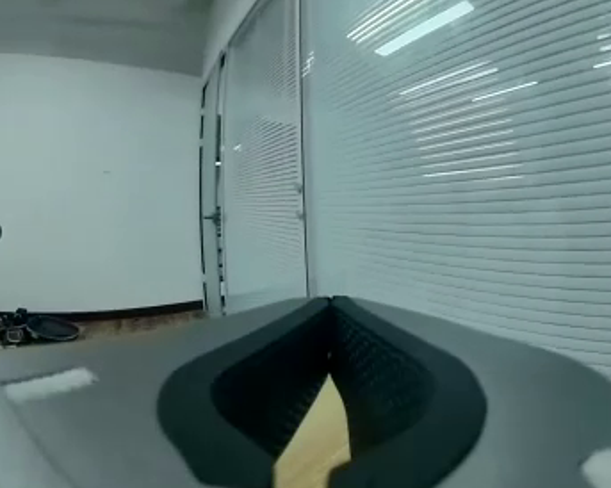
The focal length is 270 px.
Could you check which is nearer to the camera, the surface at (x=537, y=75) or the surface at (x=553, y=346)?
The surface at (x=537, y=75).

Of the surface at (x=558, y=278) and the surface at (x=132, y=268), which lies nearer to the camera?
The surface at (x=558, y=278).

How far back from the lens is the surface at (x=444, y=294), in m?
0.584 m.

Which lies at a shorter distance from the camera: the surface at (x=118, y=219) or the surface at (x=216, y=61)?
The surface at (x=216, y=61).

Give the 3D distance separating the surface at (x=444, y=294) and the surface at (x=558, y=278). I need it in m.
0.249 m.

What distance is there between the surface at (x=216, y=61) and the surface at (x=132, y=268), in m?
2.118 m.

